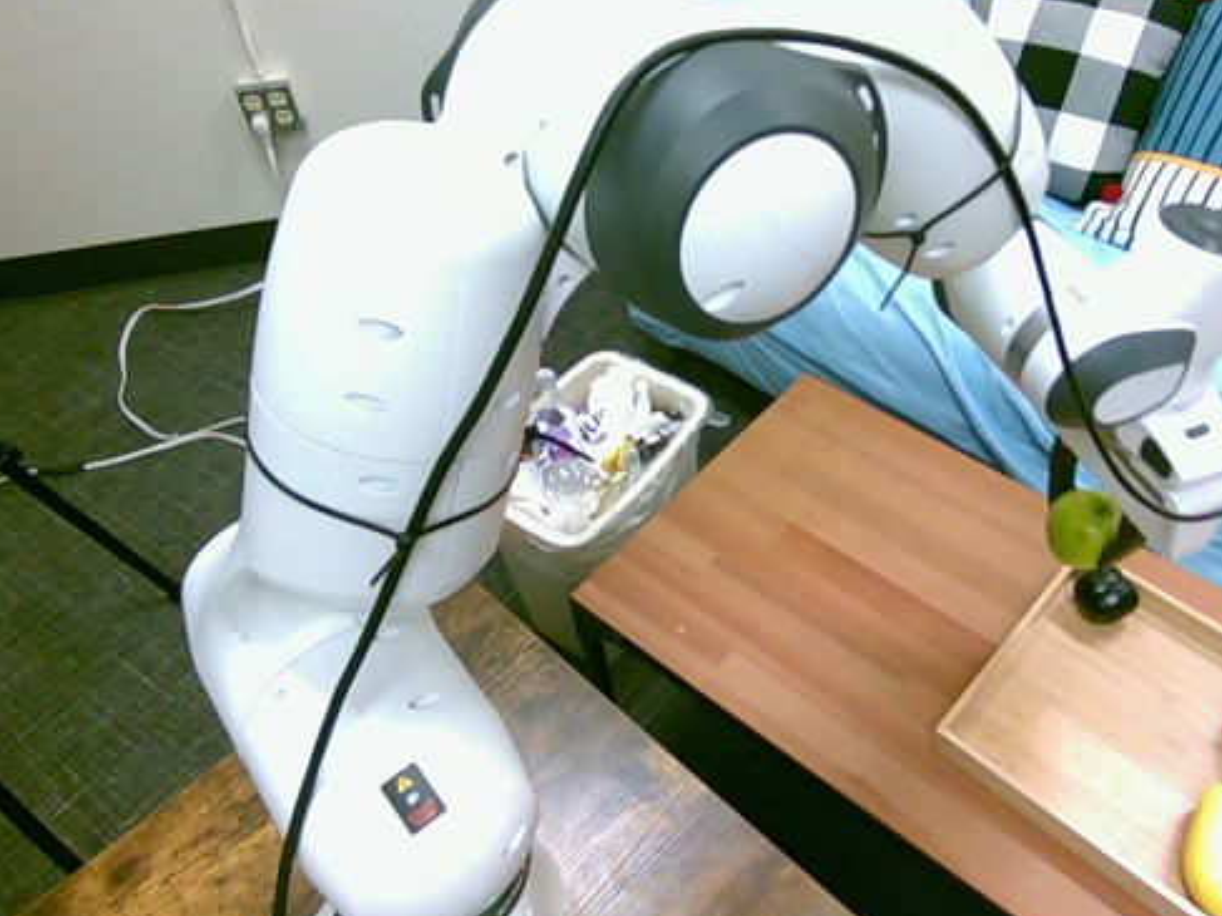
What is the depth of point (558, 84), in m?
0.375
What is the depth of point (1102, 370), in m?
0.632
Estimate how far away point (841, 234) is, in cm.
36.2
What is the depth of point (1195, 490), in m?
0.726
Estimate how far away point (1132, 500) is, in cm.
79.2
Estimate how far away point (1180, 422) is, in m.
0.724
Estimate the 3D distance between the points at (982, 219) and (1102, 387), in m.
0.215
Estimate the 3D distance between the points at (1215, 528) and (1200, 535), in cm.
1.3
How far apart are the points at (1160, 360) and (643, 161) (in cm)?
43.4
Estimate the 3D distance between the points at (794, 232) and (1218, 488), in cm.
52.7
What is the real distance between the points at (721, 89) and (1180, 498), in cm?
54.2
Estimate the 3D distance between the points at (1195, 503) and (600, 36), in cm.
56.5
